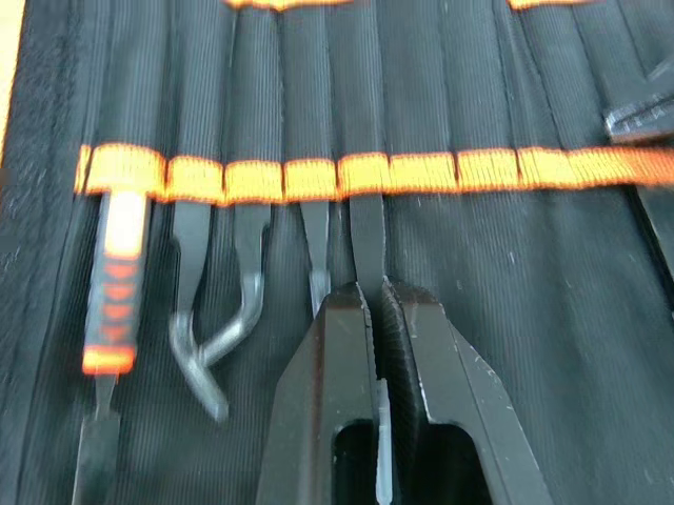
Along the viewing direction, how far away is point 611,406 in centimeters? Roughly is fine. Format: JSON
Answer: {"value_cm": 9}
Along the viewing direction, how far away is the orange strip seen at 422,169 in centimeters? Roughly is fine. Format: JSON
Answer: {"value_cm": 11}
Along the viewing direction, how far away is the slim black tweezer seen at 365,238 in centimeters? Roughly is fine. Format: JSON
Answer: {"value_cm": 10}
